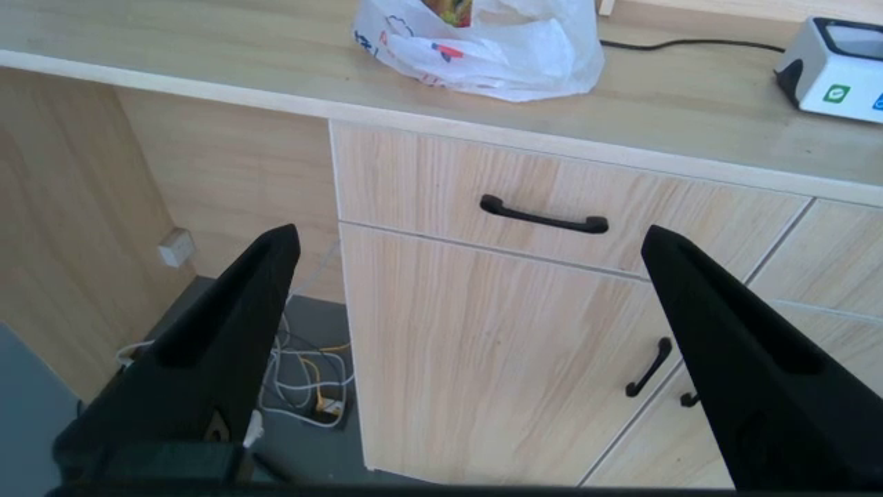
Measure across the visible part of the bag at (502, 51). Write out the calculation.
Physical size ≈ 24.0 cm
Edge pixels: (366, 51), (600, 51)
Size in the image = 600 - 366 = 234 px
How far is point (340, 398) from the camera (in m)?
1.19
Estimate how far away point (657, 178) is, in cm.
41.6
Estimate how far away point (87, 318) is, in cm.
109.1
